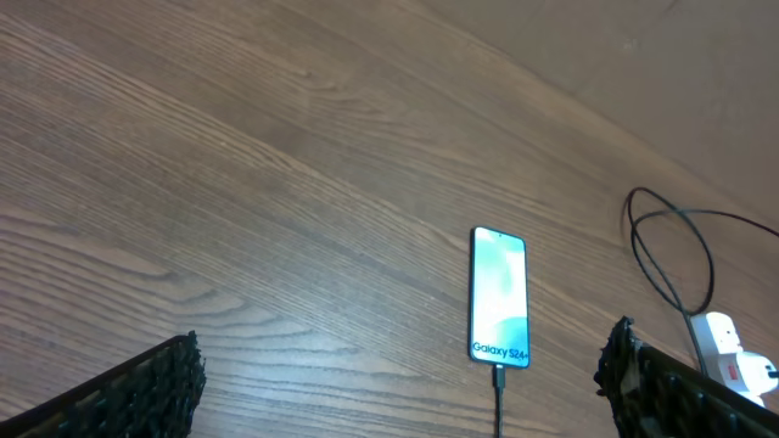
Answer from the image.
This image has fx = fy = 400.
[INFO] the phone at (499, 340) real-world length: 15.3 cm
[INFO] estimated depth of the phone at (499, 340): 43.2 cm
